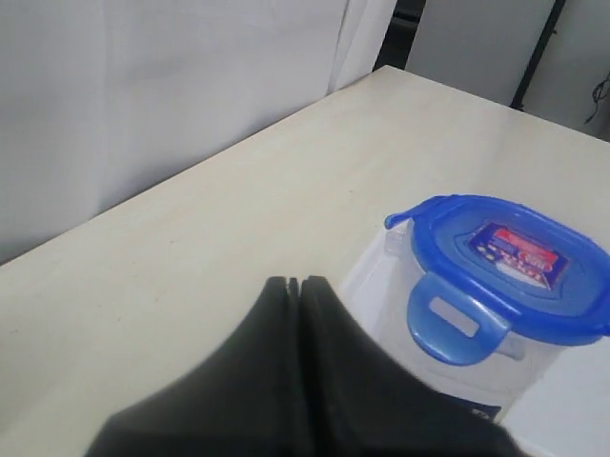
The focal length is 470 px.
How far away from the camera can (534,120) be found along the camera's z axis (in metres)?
0.87

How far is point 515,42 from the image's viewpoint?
154.7 centimetres

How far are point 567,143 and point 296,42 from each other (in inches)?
19.70

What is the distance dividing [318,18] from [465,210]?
0.51m

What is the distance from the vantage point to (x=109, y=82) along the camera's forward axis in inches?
15.82

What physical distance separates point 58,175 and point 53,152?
22 millimetres

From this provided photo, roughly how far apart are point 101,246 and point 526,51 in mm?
1523

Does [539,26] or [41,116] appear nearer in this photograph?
[41,116]

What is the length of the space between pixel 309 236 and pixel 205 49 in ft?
0.73

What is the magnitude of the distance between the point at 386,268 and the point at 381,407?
1.287 ft

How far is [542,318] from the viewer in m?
0.17

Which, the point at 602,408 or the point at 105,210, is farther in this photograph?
the point at 105,210

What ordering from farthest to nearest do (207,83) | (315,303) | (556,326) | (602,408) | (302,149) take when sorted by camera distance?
(302,149) > (207,83) > (602,408) > (556,326) > (315,303)

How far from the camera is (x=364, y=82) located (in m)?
0.89

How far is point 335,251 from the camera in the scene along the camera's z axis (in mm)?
456

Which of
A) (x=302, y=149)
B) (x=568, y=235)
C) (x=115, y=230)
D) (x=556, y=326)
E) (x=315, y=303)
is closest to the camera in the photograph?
(x=315, y=303)

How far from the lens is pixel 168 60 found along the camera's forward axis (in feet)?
1.48

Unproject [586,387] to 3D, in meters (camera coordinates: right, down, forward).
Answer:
(0.222, 0.142, 0.370)

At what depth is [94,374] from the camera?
31.1 cm

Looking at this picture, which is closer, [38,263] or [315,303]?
[315,303]

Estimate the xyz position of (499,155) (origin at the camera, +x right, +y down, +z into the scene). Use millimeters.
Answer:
(298, -78, 714)

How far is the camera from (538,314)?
16.7 centimetres

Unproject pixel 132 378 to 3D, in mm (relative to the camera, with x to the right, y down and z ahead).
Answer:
(-113, 113, 313)
